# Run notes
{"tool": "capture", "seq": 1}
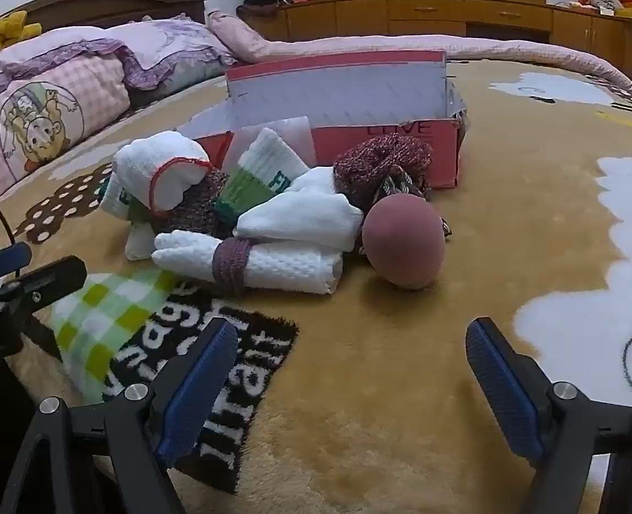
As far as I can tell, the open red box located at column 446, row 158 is 21.8 cm from the camera.
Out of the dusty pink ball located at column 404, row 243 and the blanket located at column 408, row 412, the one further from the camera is the dusty pink ball.
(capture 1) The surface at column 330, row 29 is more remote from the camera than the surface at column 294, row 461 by 190.1 cm.
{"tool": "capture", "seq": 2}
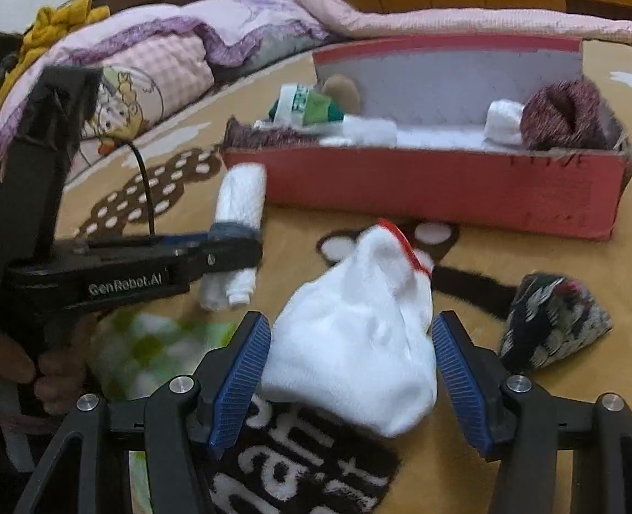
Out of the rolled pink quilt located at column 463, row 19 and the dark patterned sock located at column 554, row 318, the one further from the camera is the rolled pink quilt.
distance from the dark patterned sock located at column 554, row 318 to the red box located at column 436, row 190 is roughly 10.1 cm
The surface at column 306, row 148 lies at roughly 20.0 cm from the camera.
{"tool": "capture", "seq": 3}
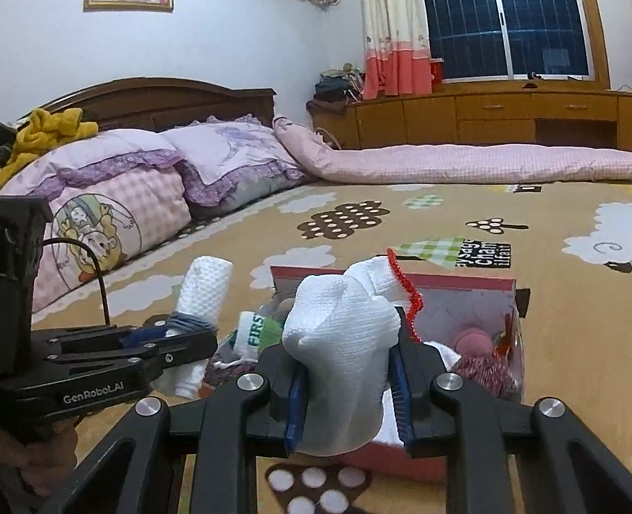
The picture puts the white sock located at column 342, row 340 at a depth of 9.2 cm.
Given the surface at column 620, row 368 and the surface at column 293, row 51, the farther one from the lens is the surface at column 293, row 51.
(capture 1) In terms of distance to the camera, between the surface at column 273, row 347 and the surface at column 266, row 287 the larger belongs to the surface at column 266, row 287.
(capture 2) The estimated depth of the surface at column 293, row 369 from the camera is 10.6 cm.
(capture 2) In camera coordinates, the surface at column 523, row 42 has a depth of 20.1 cm.
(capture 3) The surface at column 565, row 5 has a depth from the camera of 152.3 cm.
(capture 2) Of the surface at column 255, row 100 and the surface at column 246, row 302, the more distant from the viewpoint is the surface at column 255, row 100.
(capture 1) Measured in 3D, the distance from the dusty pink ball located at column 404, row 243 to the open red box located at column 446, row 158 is 11.2 cm.
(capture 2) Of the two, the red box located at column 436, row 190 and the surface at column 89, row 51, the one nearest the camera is the red box located at column 436, row 190.
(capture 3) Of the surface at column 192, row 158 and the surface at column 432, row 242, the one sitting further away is the surface at column 192, row 158.
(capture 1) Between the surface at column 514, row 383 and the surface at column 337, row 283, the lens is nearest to the surface at column 514, row 383.
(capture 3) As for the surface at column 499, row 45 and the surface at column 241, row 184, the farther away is the surface at column 499, row 45.
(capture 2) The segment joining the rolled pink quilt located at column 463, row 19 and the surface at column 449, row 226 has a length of 97.9 cm.
